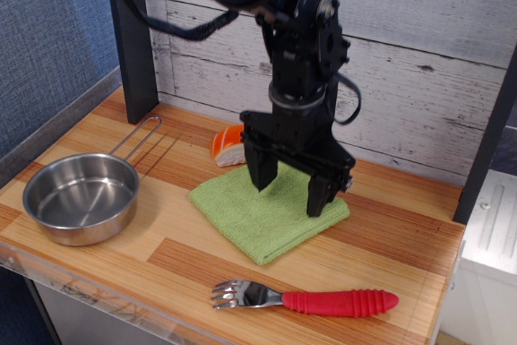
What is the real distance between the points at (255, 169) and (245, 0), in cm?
19.1
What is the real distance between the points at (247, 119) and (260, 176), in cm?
5.3
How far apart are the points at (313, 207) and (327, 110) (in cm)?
7.8
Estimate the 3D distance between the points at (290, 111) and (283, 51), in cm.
4.7
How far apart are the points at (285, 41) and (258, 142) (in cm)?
9.7
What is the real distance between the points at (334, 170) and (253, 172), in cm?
8.1
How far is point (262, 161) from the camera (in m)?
0.46
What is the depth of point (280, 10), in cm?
31.0
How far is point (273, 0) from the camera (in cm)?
29.8
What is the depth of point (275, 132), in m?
0.41
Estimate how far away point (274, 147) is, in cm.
44.0
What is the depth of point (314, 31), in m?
0.34
